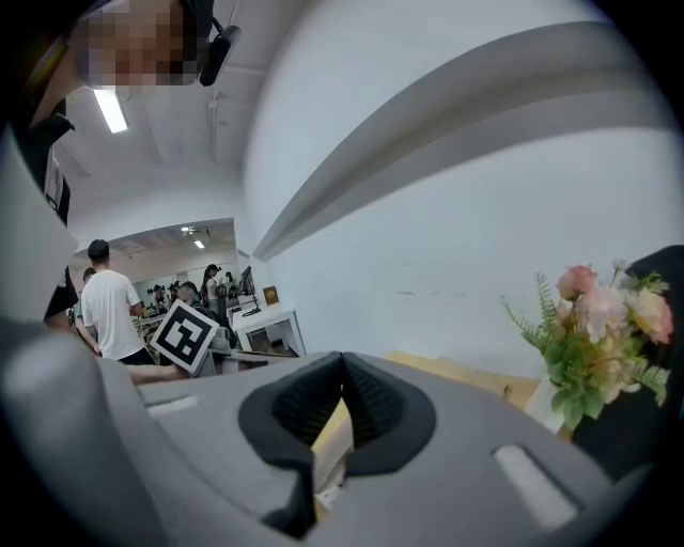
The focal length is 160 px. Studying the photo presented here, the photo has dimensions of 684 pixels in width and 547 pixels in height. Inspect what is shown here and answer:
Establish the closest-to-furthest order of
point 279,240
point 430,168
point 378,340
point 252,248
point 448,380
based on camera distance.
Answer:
point 448,380 < point 430,168 < point 378,340 < point 279,240 < point 252,248

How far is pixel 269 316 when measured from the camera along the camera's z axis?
1586mm

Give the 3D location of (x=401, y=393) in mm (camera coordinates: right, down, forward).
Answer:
(27, 56, 60)

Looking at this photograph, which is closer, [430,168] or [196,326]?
[196,326]

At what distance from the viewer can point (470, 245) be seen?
36.1 centimetres

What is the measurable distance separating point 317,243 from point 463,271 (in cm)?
79.4

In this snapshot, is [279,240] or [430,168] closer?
[430,168]

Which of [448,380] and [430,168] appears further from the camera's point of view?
[430,168]

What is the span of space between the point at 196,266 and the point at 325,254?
20.499 ft

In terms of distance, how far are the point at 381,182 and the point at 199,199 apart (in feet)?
9.891

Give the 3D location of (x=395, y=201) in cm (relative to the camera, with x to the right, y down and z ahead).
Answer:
(18.8, -24.0, 51.8)

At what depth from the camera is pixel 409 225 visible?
0.497 metres

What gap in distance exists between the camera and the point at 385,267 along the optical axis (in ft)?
2.004

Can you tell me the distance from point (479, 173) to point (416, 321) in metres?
0.497

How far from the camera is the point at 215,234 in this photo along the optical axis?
4.982 metres

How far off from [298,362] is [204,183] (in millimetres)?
3394

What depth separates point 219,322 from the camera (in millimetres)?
1946

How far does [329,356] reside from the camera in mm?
100

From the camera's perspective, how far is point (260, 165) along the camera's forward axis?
127.3cm

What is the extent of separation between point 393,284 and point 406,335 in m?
0.210

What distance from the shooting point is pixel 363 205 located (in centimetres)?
63.6

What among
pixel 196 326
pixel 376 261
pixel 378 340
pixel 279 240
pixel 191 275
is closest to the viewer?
pixel 196 326

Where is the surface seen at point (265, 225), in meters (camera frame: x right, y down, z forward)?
(-0.670, -0.396, 1.325)
